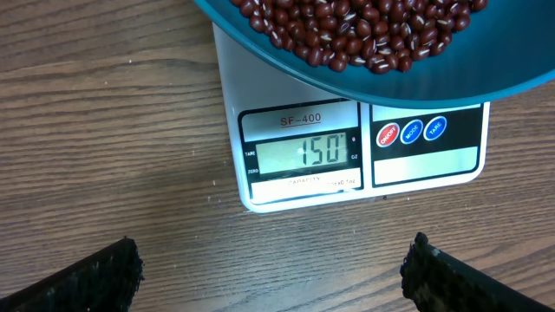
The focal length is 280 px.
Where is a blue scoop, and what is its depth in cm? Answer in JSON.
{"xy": [496, 61], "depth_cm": 9.9}
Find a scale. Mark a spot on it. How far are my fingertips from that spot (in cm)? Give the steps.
Where the fingertips would meet: at (275, 256), depth ≈ 9.5 cm
Scale: at (328, 148), depth ≈ 16.3 cm
Ahead = object depth − fingertip depth = 16.3 − 9.5 = 6.8 cm
Right of the fingertips ≈ 3.0 cm
Down from the fingertips ≈ -3.9 cm
Straight-line distance = √(ahead² + right² + down²) = √(6.8² + 3.0² + (-3.9)²) = 8.4 cm
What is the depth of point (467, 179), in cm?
17.5
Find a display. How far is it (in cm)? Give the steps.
Position in the image: (303, 152)
Opposite edges: (258, 159), (346, 147)
Size in pixels = √((346 − 258)² + (159 − 147)²) = 89 px
Actual size ≈ 5.2 cm
Distance from the camera = focal length × actual size ÷ size in pixels = 280 × 5.2 ÷ 89 = 16.4 cm
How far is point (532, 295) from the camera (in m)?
0.21
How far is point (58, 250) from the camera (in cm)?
17.8
